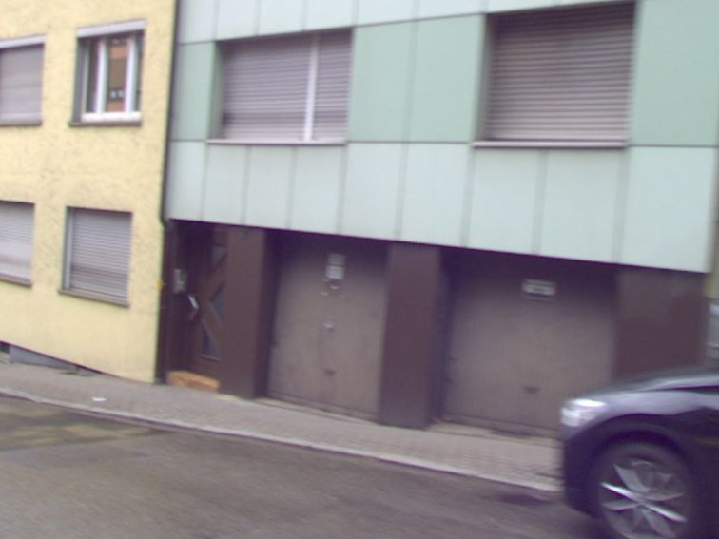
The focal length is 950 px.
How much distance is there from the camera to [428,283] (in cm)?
1053

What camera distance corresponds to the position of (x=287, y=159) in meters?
12.0

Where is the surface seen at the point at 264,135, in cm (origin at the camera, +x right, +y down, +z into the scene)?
(-126, -174, 1267)

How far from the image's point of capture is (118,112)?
16.9m

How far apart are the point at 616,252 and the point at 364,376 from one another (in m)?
3.79

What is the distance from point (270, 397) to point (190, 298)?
2251 millimetres

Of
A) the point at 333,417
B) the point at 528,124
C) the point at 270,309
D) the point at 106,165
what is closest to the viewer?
the point at 528,124

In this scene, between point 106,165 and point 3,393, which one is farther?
point 106,165

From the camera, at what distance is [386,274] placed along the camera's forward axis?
11335 millimetres

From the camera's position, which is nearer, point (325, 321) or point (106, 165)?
point (325, 321)

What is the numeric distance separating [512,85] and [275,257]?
4.14 m

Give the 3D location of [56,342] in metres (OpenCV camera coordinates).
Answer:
(-5.05, 1.19, 15.96)

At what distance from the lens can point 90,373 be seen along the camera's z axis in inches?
606

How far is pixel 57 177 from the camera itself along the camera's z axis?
52.5 feet

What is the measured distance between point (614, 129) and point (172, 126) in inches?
272

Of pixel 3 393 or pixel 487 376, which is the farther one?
pixel 3 393

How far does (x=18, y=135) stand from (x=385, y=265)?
882cm

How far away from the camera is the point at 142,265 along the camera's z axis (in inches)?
563

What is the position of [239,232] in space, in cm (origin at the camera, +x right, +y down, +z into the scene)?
(-160, -49, 1267)

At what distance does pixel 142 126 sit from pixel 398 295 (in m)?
5.67

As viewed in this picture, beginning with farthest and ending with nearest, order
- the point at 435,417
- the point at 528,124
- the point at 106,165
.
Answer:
the point at 106,165 → the point at 435,417 → the point at 528,124

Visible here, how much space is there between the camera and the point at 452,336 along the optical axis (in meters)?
10.6

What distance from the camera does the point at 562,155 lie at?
9279mm
